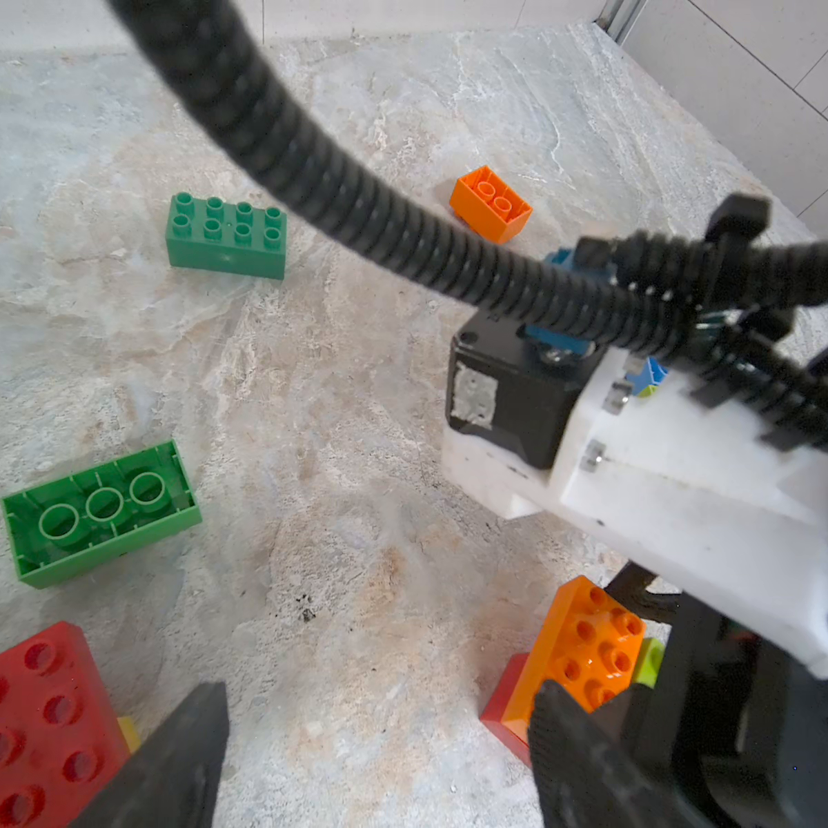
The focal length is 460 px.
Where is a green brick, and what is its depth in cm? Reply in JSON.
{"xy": [101, 513], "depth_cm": 18.5}
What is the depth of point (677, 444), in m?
0.093
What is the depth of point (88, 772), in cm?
13.2
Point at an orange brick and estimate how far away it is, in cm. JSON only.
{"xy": [487, 205], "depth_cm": 31.1}
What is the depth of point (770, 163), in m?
0.506
